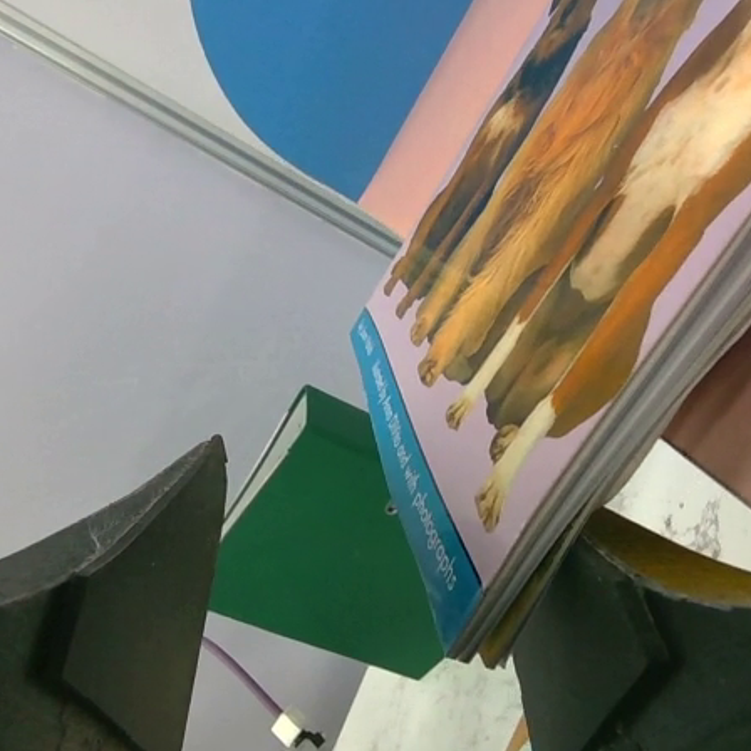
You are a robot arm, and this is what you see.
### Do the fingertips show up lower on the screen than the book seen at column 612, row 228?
Yes.

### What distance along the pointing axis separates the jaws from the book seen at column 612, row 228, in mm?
5 millimetres.

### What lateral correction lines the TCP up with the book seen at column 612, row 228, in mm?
Right by 43 millimetres.

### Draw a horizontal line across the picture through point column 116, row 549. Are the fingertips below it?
No.

